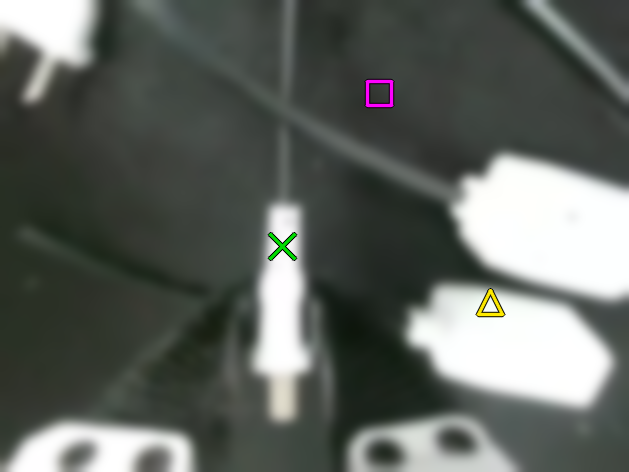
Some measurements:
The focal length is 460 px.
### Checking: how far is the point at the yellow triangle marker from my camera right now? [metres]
approximately 0.151 m

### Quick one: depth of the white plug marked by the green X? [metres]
approximately 0.128 m

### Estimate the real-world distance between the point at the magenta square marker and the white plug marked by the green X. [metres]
approximately 0.052 m

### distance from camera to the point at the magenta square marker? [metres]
approximately 0.131 m

